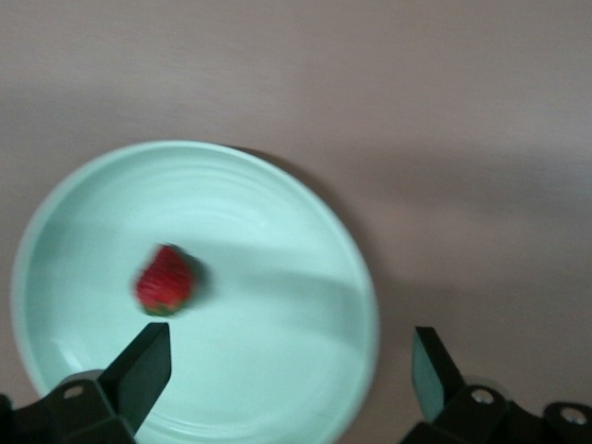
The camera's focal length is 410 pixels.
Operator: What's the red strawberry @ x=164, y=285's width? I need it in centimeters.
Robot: 2.7 centimeters
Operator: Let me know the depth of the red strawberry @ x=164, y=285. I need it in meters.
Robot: 0.218 meters
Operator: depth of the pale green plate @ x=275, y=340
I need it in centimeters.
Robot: 23.9 centimeters
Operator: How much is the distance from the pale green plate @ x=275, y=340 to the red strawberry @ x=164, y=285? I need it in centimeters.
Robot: 7.1 centimeters
